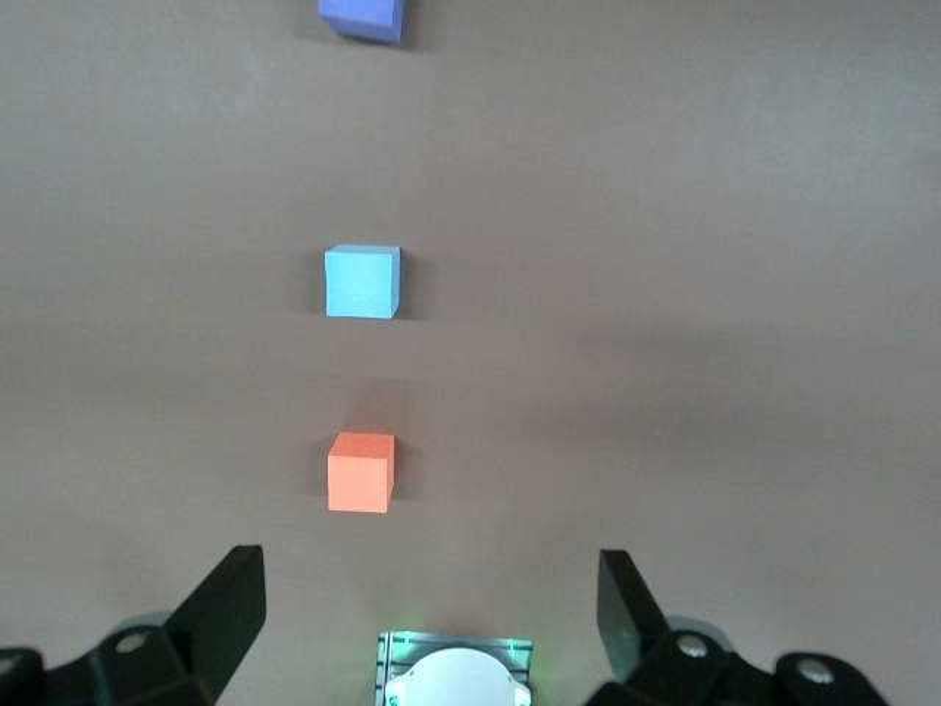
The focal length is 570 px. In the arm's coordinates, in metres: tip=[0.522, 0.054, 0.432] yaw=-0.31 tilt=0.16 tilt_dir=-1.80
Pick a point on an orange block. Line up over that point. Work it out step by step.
Orange block: pixel (360, 471)
Where the gripper would land: (453, 295)
Offset right in the picture ≈ -0.096 m
Offset up in the picture ≈ -0.169 m
Picture right, in the arm's axes = (cos(yaw), sin(yaw)) = (cos(-0.31), sin(-0.31)) = (0.952, -0.305)
Picture up, in the arm's axes = (-sin(yaw), cos(yaw)) = (0.305, 0.952)
Move = offset right · picture right + offset up · picture up = -0.096 · (0.952, -0.305) + (-0.169) · (0.305, 0.952) = (-0.143, -0.132) m
Goal = tip + move = (0.522, 0.054) + (-0.143, -0.132) = (0.379, -0.078) m
Distance to move = √((-0.143)² + (-0.132)²) = 0.195 m
Lined up to begin with (within 0.02 m)? 0.195 ≥ 0.02, so no
